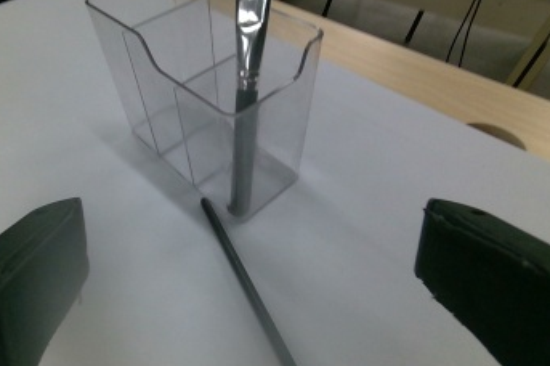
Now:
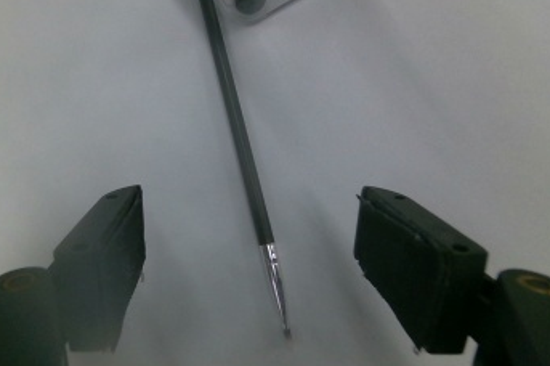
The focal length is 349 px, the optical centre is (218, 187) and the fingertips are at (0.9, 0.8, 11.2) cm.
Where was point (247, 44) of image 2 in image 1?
[244, 235]
